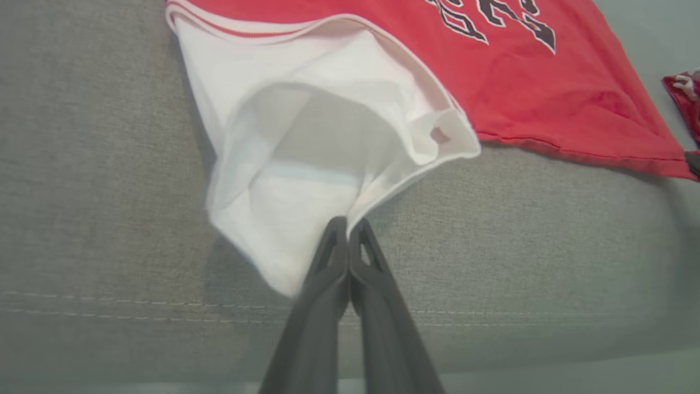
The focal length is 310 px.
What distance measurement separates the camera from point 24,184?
0.113 m

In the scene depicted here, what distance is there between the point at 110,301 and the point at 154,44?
11.4cm

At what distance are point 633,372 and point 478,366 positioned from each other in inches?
5.62

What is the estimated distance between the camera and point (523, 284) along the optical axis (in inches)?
7.41

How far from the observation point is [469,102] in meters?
0.198

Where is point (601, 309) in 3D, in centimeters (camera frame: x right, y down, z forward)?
(17.6, 7.9, 20.7)

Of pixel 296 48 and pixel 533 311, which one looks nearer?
pixel 296 48

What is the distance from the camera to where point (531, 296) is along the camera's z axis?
7.40 inches

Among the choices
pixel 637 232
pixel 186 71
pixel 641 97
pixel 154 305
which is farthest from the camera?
pixel 641 97

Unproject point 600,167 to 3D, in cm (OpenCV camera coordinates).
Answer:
(20.4, -2.4, 24.4)

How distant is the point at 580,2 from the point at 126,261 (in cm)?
46.2

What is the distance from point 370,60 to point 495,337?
16.6 cm

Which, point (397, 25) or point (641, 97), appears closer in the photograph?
point (397, 25)

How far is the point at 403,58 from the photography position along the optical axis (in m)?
0.162

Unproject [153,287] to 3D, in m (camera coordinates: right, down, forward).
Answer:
(-0.080, 0.037, 0.123)

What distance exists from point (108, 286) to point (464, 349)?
16.9 cm

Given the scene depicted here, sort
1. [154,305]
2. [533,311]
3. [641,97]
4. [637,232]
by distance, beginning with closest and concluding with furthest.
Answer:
1. [154,305]
2. [533,311]
3. [637,232]
4. [641,97]

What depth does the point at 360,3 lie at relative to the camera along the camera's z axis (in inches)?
7.24

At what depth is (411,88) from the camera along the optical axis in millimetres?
160

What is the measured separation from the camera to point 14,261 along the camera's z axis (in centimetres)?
10.8

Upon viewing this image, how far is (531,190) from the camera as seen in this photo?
0.682ft

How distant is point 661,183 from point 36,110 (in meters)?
0.454

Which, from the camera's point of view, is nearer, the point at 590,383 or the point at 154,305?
the point at 154,305
